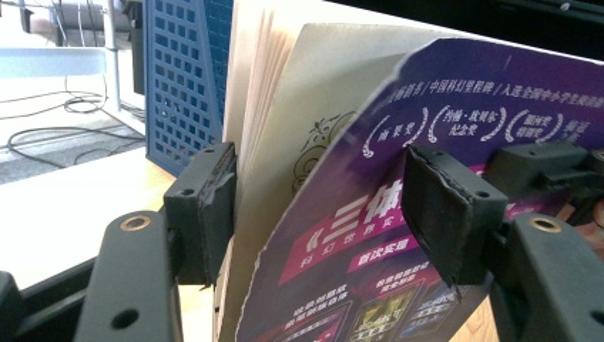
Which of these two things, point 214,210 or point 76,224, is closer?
point 214,210

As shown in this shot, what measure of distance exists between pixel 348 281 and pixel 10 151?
5.735 feet

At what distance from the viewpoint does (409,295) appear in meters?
0.17

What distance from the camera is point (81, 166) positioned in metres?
0.41

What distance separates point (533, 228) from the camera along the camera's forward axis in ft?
0.21

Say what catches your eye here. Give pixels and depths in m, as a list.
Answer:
- bowed cover (371, 235): 0.125 m

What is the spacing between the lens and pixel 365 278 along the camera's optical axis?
0.459ft

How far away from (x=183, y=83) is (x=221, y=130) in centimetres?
7.8

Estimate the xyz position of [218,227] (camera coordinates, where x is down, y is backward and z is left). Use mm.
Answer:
(15, -83, 22)

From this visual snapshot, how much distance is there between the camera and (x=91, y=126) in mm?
1649

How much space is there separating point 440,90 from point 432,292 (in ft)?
0.40

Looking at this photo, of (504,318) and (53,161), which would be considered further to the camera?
(53,161)

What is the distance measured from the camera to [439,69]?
9.5 centimetres

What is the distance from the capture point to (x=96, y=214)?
337 mm

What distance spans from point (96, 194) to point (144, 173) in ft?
0.23

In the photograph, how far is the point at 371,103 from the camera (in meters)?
0.09

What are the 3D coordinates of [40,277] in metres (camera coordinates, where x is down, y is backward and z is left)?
(0.091, -0.262, 0.223)
